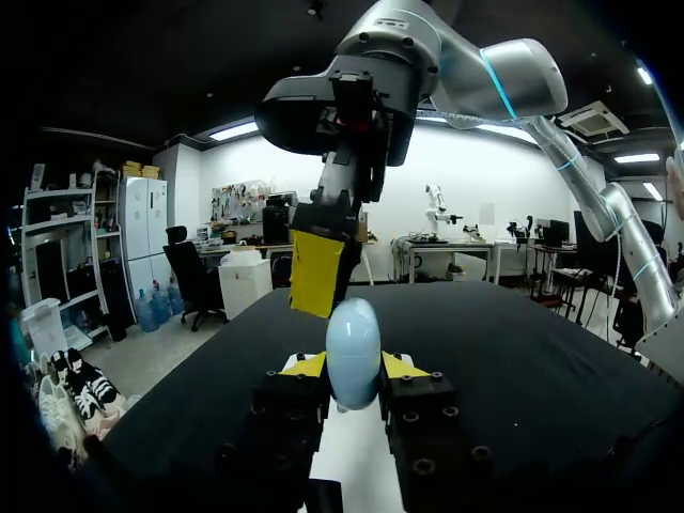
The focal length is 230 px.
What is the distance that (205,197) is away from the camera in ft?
9.906

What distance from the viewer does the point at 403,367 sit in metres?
0.091

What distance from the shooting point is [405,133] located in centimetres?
11.4

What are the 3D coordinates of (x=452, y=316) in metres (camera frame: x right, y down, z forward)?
(0.185, 0.093, 0.407)

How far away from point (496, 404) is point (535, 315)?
0.298m

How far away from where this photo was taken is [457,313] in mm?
419

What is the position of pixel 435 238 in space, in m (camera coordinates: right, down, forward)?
(0.852, -0.331, 2.355)

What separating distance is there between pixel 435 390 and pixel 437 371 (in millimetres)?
209

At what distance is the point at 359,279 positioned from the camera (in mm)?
3164

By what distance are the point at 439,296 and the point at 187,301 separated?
256.6 cm

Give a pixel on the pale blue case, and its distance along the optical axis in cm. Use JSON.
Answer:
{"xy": [353, 348], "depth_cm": 8.7}

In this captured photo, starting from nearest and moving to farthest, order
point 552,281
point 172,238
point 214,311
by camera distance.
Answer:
1. point 172,238
2. point 214,311
3. point 552,281

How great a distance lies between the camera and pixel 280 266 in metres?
2.794

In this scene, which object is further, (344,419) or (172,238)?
(172,238)

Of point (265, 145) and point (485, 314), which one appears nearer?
point (485, 314)

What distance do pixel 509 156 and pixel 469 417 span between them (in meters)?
3.966

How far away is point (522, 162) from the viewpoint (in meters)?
2.691

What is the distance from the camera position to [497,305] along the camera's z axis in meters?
0.442
